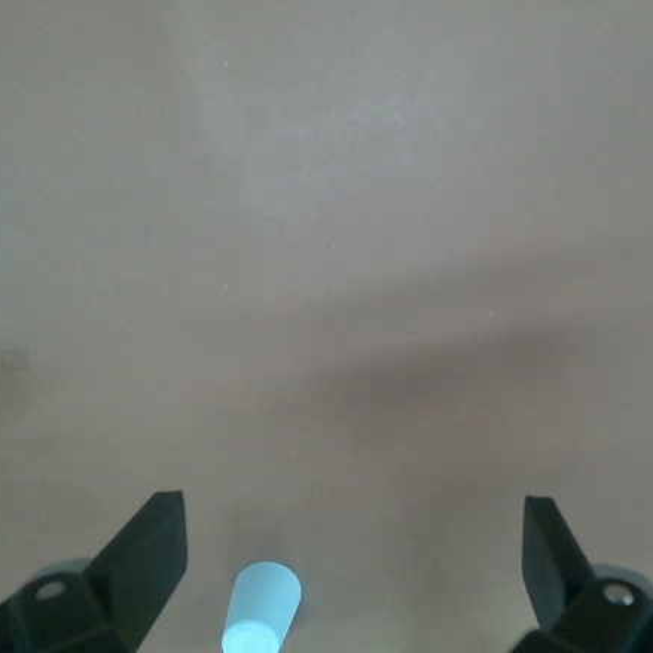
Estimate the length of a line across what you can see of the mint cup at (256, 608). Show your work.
Real size ≈ 6.6 cm
Opposite edges: (231, 602), (293, 618)
Apparent size = √((293 − 231)² + (618 − 602)²) = 64 px
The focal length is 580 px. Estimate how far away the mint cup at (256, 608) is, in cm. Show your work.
Depth = focal length × real size ÷ apparent size = 580 × 6.6 ÷ 64 = 59.8 cm
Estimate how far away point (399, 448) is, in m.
0.614
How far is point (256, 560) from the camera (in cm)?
63.7
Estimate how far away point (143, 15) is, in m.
0.534
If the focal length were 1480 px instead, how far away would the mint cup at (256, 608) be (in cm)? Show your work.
Depth = focal length × real size ÷ apparent size = 1480 × 6.6 ÷ 64 = 152.6 cm
